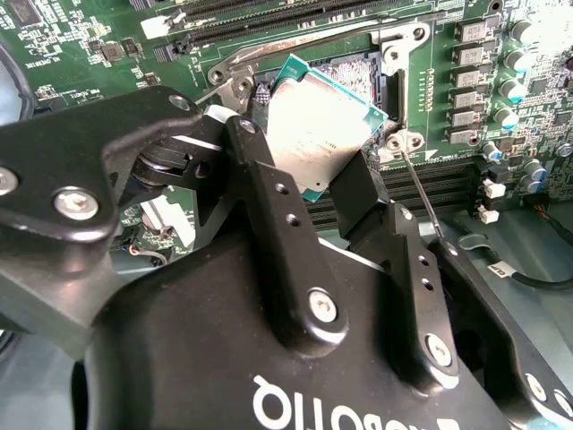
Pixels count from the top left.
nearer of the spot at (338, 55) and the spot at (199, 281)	The spot at (199, 281)
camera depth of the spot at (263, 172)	94 mm
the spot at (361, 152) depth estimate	152 mm
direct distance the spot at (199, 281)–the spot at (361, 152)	105 mm
